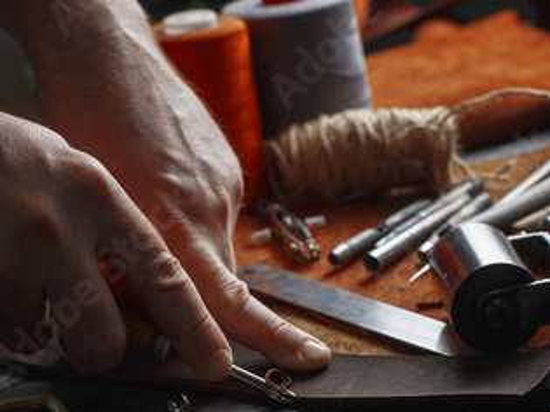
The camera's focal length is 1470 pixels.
The camera is separated from the orange thread spool at [220, 84] by 858 mm.
The metal ruler appears at a camera distance of 643 mm.
The camera sees the metal roller at a depth of 571 mm.
From where the picture was taken, the point at [117, 123] is about 658 mm away.
